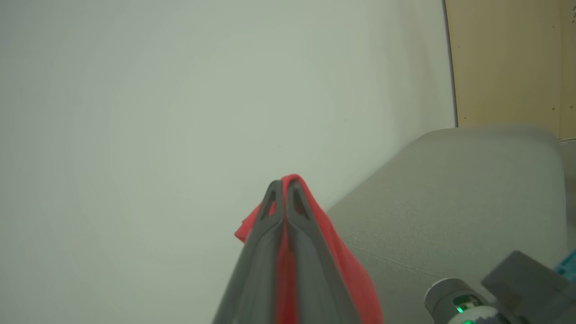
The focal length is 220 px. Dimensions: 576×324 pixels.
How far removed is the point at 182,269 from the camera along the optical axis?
521 millimetres

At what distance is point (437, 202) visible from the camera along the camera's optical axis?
0.586 m

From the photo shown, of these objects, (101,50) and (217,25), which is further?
(217,25)

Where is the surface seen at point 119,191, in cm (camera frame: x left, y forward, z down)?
(34.8, 44.1, 7.4)

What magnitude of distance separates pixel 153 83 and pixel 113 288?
44.2 cm

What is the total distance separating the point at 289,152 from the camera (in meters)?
0.705

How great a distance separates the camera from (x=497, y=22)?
1384mm

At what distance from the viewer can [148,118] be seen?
46.7 cm

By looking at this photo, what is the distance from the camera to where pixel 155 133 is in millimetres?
477

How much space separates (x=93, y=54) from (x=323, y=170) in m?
0.691

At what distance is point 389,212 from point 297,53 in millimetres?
553

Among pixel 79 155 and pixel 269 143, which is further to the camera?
pixel 269 143

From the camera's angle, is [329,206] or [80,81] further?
[329,206]

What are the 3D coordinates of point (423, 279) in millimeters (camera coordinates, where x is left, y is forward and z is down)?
(-278, 437, 254)

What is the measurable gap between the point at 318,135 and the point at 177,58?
0.480 meters

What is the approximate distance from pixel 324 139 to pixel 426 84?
3.036ft

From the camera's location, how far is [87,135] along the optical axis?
40.6 cm

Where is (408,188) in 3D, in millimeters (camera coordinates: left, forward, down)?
(-385, 692, 104)

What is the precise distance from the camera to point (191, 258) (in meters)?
0.536

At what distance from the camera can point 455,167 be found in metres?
0.737

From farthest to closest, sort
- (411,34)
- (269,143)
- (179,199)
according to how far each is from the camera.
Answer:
(411,34) → (269,143) → (179,199)

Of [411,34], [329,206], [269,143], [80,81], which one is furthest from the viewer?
[411,34]

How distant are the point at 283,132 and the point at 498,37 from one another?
178.7 cm
